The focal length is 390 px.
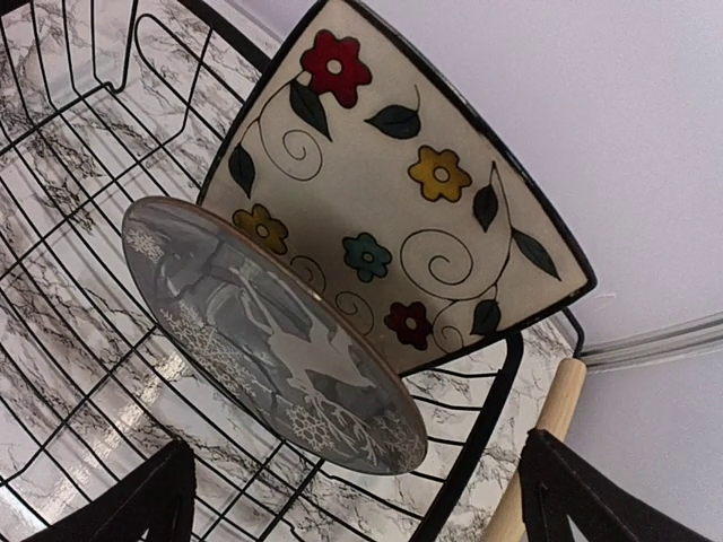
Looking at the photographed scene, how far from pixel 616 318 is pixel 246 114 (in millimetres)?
532

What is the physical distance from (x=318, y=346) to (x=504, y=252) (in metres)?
0.11

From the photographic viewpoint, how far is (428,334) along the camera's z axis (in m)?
0.26

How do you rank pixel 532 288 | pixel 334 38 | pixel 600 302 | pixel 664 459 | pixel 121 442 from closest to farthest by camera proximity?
pixel 334 38 → pixel 532 288 → pixel 121 442 → pixel 664 459 → pixel 600 302

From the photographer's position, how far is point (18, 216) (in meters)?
0.25

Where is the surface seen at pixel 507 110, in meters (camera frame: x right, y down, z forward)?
(0.166, -0.169, 0.370)

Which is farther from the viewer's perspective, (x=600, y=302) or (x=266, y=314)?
(x=600, y=302)

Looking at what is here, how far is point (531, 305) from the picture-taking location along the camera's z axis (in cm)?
21.0

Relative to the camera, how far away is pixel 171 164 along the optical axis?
327mm

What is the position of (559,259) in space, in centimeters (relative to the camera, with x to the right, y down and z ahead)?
(11.1, -0.5, 18.8)

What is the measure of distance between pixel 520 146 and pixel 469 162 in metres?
0.26

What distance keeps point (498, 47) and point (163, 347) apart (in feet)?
1.35

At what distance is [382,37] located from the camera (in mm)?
165

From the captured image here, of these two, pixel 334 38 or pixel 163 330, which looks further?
pixel 163 330

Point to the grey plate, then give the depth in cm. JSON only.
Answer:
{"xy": [271, 333], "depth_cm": 20.4}

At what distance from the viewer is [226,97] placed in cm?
37.5

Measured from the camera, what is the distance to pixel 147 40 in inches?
13.79

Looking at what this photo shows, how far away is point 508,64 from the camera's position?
334 mm
